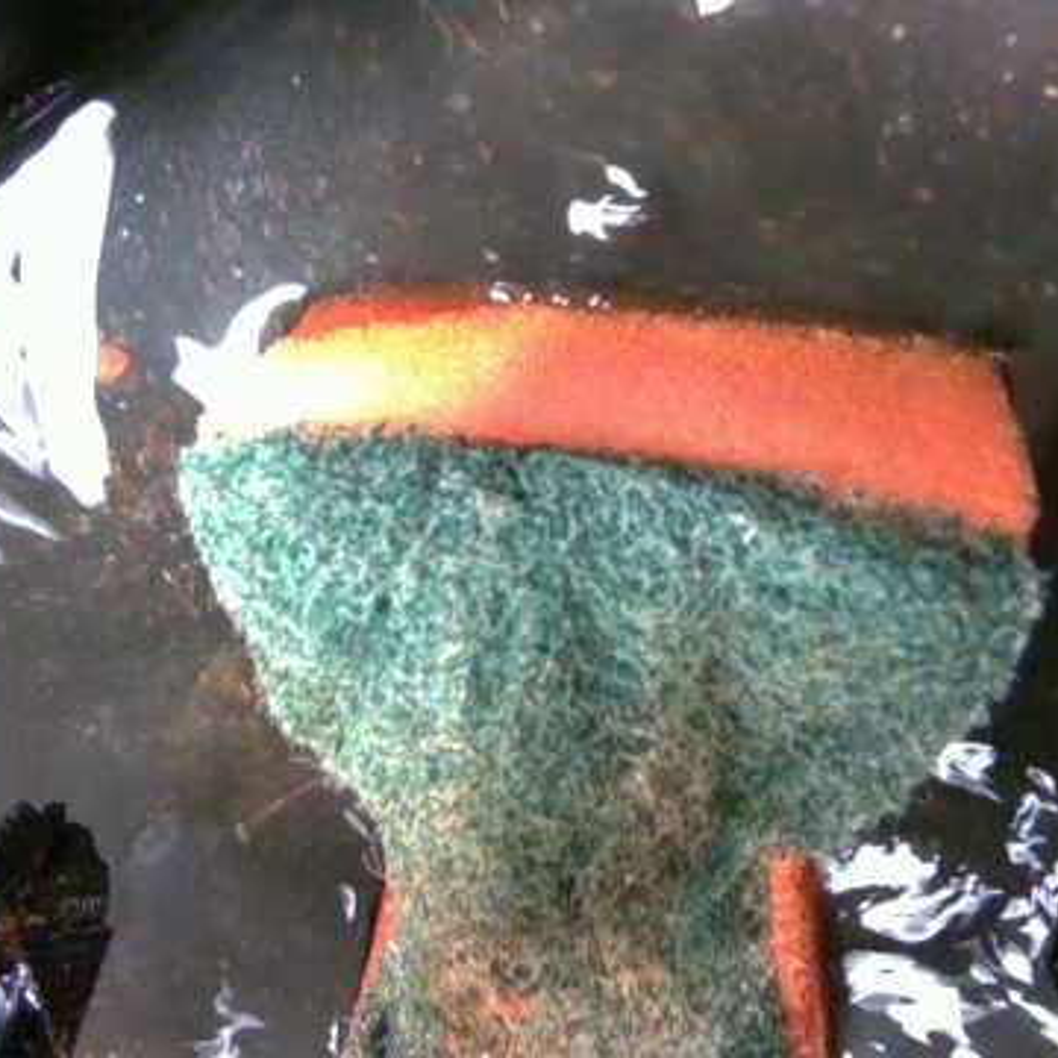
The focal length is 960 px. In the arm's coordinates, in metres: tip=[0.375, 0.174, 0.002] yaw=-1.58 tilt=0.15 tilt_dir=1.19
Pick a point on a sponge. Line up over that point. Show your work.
Sponge: at (624, 577)
Where the gripper would land: (561, 869)
Offset right in the image ≈ 0.006 m
Offset up in the image ≈ 0.039 m
Image right, in the arm's axes = (cos(yaw), sin(yaw)) = (cos(-1.58), sin(-1.58)) = (-0.009, -1.000)
Image up, in the arm's axes = (-sin(yaw), cos(yaw)) = (1.000, -0.009)
Move = offset right × image right + offset up × image up = 0.006 × (-0.009, -1.000) + 0.039 × (1.000, -0.009) = (0.039, -0.006) m
Target = tip + move = (0.375, 0.174) + (0.039, -0.006) = (0.414, 0.168) m
Length of the move = √(0.039² + (-0.006)²) = 0.039 m
Lined up already (within 0.02 m)? 0.039 ≥ 0.02, so no
